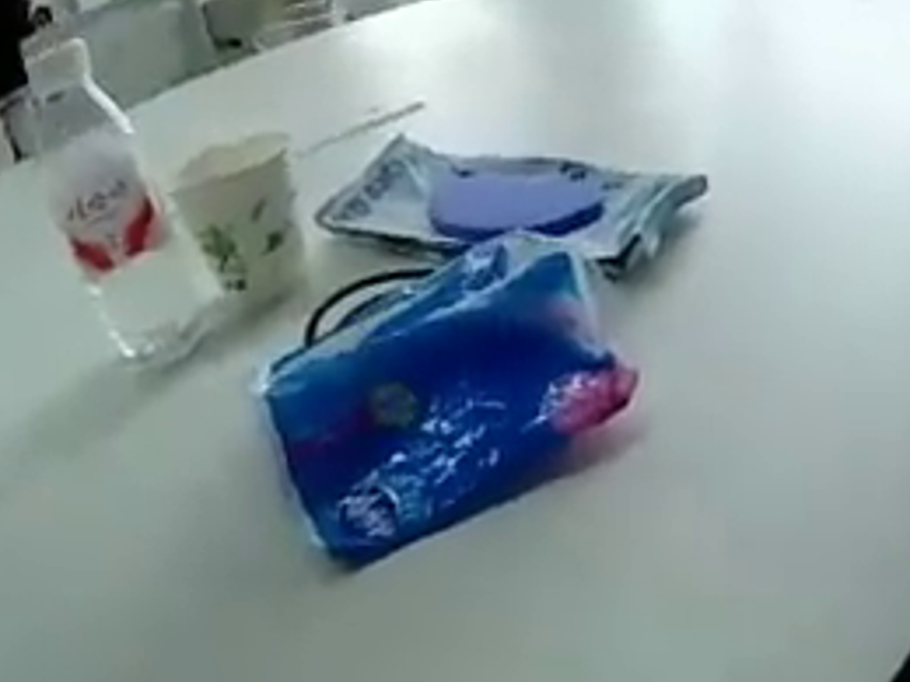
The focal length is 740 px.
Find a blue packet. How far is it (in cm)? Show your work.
Position in the image: (453, 393)
Edges: (295, 487), (597, 310)
Span in pixels = √((597 - 295)² + (487 - 310)²) = 350 px
Real span ≈ 13.2 cm
Distance = focal length × real span / span in pixels = 740 × 13.2 / 350 = 27.9 cm
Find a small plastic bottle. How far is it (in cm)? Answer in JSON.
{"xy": [117, 229], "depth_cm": 30.8}
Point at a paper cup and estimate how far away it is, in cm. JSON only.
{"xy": [236, 190], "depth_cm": 34.3}
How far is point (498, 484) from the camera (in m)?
0.264
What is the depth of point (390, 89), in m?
0.714
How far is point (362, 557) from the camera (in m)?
0.248
